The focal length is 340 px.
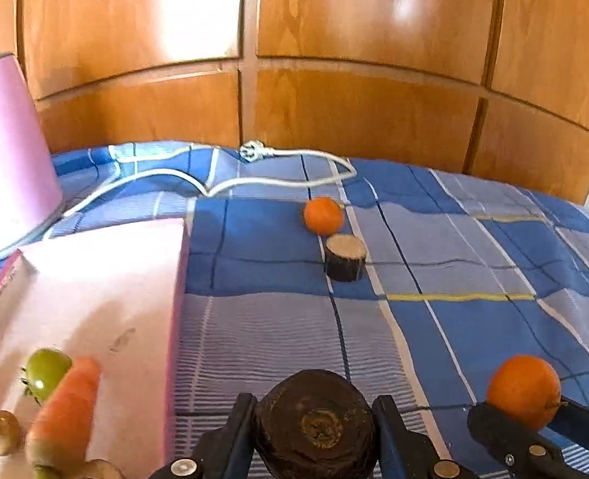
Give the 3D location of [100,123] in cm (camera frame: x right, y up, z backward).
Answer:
(-30.4, 20.0, -45.8)

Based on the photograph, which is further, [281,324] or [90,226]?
[90,226]

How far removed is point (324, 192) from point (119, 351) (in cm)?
29.1

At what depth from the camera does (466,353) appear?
0.674ft

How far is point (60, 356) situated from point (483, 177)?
657 millimetres

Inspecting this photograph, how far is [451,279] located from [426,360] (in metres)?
0.11

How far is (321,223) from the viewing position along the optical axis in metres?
0.32

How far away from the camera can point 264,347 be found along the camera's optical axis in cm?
20.8

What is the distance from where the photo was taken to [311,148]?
0.52 m

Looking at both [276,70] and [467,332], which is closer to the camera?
[467,332]

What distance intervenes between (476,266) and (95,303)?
0.34 metres

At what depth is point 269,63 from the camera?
0.45m

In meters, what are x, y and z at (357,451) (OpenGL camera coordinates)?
(0.018, -0.061, -0.084)

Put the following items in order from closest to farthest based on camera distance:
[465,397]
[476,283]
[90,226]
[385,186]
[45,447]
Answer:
[45,447] → [465,397] → [476,283] → [90,226] → [385,186]

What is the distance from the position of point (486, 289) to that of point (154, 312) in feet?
0.91

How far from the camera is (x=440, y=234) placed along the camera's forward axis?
34.8 cm

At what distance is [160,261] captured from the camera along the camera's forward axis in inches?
10.83

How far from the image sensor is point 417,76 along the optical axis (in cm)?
46.6

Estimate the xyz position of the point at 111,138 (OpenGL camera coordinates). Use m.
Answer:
(-0.289, 0.174, -0.473)

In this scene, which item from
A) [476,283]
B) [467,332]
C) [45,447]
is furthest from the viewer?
[476,283]

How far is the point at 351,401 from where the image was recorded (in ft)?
0.31

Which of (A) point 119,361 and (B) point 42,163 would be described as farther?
(B) point 42,163

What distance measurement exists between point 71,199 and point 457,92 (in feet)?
1.97
